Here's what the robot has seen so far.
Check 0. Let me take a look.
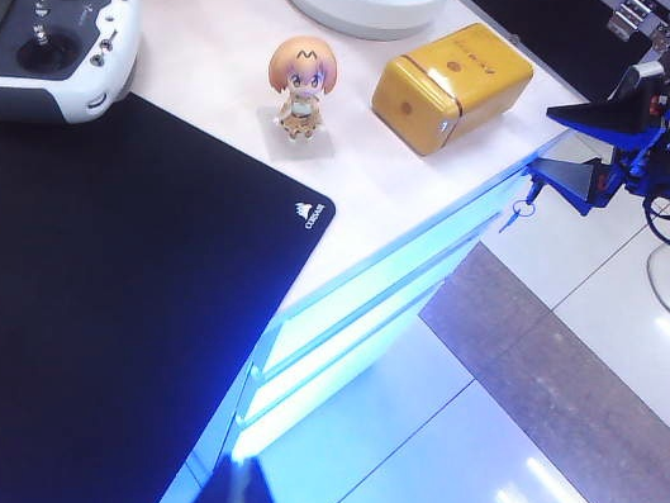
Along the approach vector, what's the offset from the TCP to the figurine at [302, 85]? 39.9 cm
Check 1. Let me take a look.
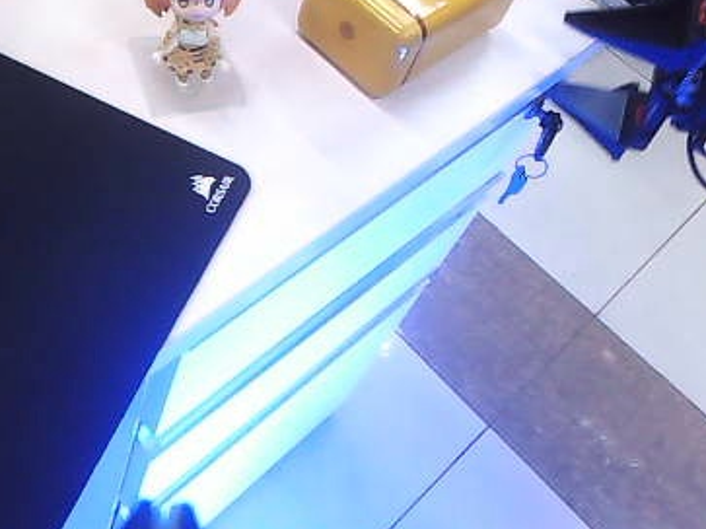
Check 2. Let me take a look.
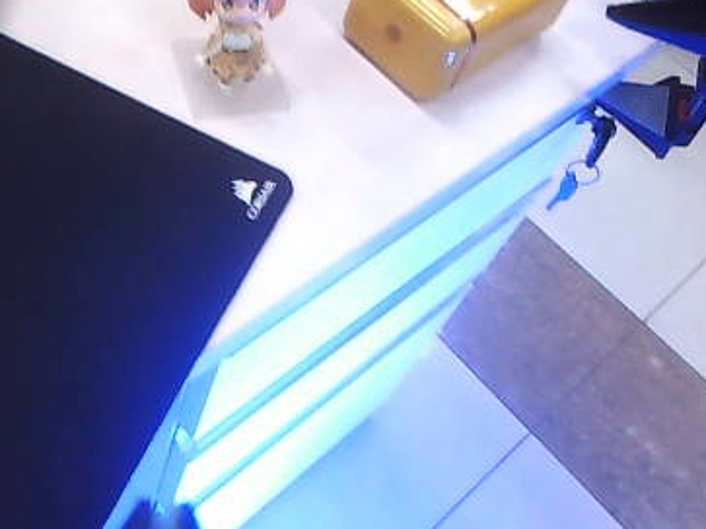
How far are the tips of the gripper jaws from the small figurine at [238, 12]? 40.6 cm
